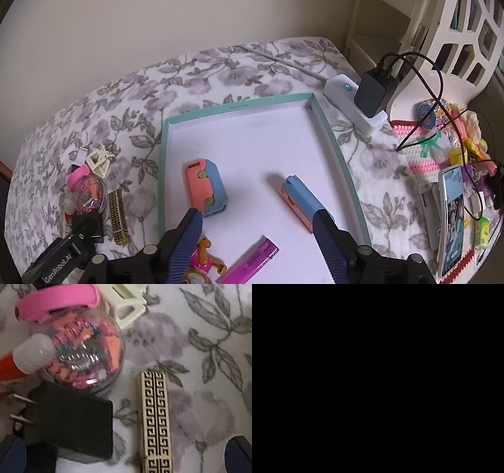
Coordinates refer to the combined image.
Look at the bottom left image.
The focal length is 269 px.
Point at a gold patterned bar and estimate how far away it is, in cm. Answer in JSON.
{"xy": [156, 425], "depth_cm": 17.9}
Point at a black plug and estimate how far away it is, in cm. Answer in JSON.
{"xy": [73, 426], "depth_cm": 14.6}
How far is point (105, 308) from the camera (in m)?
0.21
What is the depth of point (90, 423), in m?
0.16
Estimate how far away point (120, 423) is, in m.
0.19
